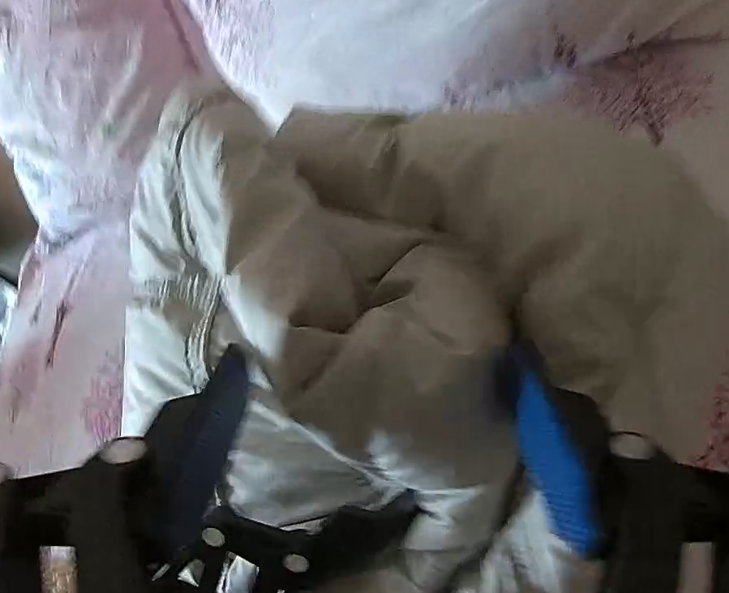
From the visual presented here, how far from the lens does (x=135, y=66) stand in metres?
0.459

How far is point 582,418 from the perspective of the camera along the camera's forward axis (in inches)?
3.38

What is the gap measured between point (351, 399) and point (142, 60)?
19.67 inches

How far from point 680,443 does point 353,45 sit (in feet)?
1.192

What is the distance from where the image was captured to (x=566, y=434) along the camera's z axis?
3.27 inches

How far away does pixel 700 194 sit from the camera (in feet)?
0.905

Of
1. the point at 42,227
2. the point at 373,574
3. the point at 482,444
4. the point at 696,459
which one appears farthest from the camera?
the point at 42,227

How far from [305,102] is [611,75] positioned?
10.71 inches

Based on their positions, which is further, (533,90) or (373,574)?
(533,90)

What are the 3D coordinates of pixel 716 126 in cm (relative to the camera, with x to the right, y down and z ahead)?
(25.9, -11.5, 28.3)

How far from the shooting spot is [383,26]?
333mm

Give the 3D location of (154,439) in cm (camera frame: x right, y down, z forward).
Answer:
(-3.7, 2.6, 8.0)

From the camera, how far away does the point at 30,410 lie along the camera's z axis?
0.580 metres

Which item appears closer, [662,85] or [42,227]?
[662,85]

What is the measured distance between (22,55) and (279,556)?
60.4 centimetres

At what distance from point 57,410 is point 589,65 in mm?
709

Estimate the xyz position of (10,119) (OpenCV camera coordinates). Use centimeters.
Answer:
(-49.3, -22.1, 52.7)

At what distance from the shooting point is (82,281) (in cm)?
63.1

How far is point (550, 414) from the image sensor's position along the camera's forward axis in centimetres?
9.0

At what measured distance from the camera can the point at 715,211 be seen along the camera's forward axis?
267 mm

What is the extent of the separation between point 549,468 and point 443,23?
0.324 m

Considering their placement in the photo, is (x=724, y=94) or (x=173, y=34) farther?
(x=173, y=34)

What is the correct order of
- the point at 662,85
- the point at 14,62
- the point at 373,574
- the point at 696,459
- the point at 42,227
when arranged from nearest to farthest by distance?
the point at 373,574, the point at 696,459, the point at 662,85, the point at 14,62, the point at 42,227
